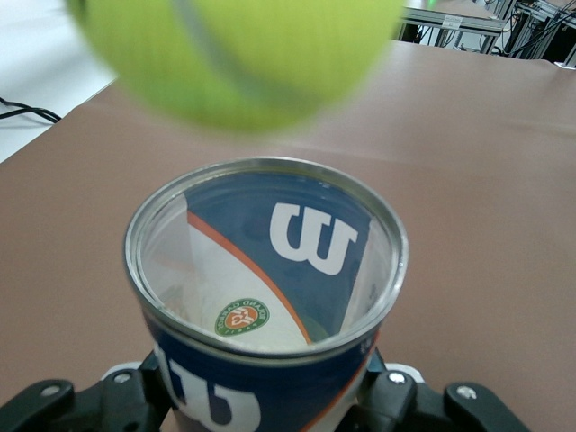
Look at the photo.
- What distance is the yellow-green tennis ball at <247, 65> from the camera at in centimetres? Answer in a sentence.
- Seen from the camera, the yellow-green tennis ball at <247, 65> lies at a depth of 11.1 centimeters.
- In the wrist camera's image, what's the vertical gap between the can at <266, 263> and the gripper's pointing direction in centimetres? Answer in a sentence.
- To line the gripper up with the can at <266, 263> in its own frame, it must move 4.3 centimeters up.
- In the wrist camera's image, what's the vertical gap between the yellow-green tennis ball at <247, 65> and the gripper's pointing direction in centimetres? Answer in a sentence.
- The vertical component of the yellow-green tennis ball at <247, 65>'s offset from the gripper axis, in the wrist image, is 11.6 centimeters up.
